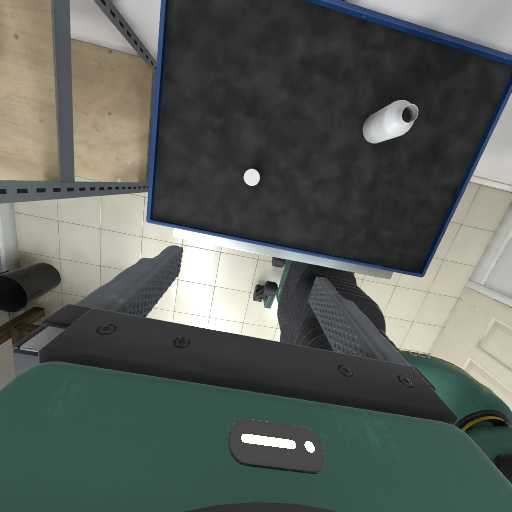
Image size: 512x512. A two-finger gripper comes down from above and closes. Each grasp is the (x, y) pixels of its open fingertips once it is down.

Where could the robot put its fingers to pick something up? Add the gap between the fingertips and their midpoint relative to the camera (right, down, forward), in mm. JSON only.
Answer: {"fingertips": [[240, 170], [262, 184]], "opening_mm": 54, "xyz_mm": [-9, -168, 476]}

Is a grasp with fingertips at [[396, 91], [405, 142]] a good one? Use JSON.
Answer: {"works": true}

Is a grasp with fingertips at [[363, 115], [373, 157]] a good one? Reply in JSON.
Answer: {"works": false, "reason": "misses"}

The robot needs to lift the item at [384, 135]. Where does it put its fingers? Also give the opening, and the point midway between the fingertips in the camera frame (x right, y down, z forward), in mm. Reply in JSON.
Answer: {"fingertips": [[390, 96], [399, 143]], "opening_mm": 77, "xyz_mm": [244, -238, 390]}

